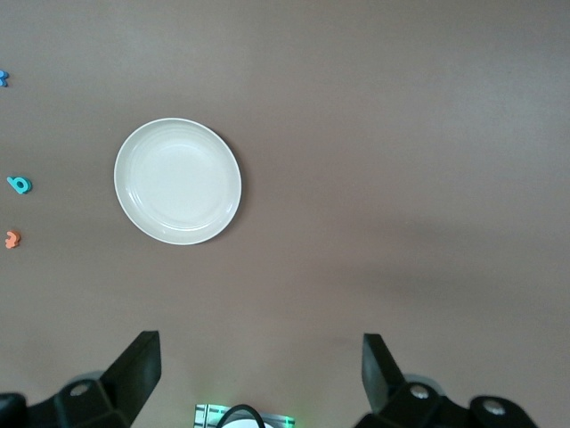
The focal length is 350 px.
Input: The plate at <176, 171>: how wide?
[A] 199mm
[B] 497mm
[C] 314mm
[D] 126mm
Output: A
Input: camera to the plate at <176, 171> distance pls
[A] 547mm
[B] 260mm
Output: A
